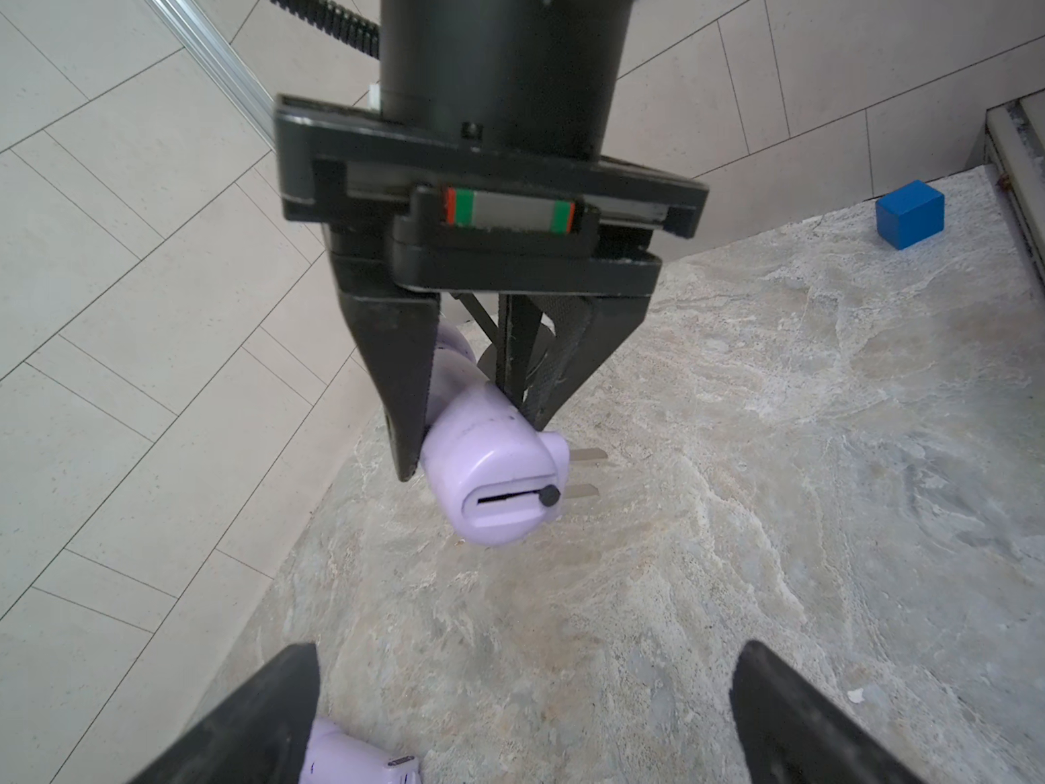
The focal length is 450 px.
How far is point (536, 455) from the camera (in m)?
0.133
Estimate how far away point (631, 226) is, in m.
0.124
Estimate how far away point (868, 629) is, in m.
0.223
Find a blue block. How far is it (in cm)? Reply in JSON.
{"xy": [910, 214], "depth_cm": 33.1}
